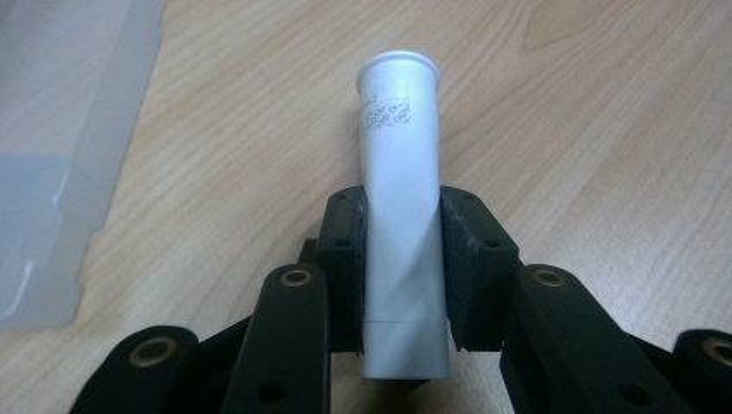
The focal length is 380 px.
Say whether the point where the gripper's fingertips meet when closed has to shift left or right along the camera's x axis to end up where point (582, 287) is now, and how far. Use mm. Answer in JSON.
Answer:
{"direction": "right", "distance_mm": 30}

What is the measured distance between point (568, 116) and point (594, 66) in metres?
0.028

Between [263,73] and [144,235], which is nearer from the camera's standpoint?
[144,235]

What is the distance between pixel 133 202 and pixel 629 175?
162 millimetres

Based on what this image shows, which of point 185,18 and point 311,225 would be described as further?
point 185,18

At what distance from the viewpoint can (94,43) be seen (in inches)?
5.91

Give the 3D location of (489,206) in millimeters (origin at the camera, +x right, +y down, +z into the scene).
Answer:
(39, 0, 119)

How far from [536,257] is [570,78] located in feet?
0.243

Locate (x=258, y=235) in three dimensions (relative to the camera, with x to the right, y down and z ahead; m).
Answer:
(-0.033, 0.009, 0.115)

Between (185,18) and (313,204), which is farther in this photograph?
(185,18)

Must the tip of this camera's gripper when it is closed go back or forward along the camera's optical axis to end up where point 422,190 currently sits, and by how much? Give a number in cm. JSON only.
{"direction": "back", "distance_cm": 2.2}

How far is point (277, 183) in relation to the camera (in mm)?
123

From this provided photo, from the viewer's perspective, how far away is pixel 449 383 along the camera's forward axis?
9.2cm

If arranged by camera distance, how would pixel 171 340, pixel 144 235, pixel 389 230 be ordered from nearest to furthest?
pixel 171 340 → pixel 389 230 → pixel 144 235

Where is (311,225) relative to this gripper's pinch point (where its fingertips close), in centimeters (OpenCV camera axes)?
(-2.6, -0.2, 0.3)

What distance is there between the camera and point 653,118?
13.2 cm

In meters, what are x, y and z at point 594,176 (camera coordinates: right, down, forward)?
(0.075, -0.010, 0.123)

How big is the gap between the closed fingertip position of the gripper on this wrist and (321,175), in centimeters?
3.2

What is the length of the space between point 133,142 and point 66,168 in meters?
0.032

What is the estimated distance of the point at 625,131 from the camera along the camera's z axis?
0.130 meters

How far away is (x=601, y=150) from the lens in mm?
127

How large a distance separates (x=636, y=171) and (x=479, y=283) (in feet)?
0.287

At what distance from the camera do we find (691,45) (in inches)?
5.75

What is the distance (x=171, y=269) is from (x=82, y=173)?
0.037m

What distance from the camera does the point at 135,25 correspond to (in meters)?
0.154

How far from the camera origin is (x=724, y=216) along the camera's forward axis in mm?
117

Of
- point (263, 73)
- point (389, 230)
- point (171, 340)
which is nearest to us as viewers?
point (171, 340)
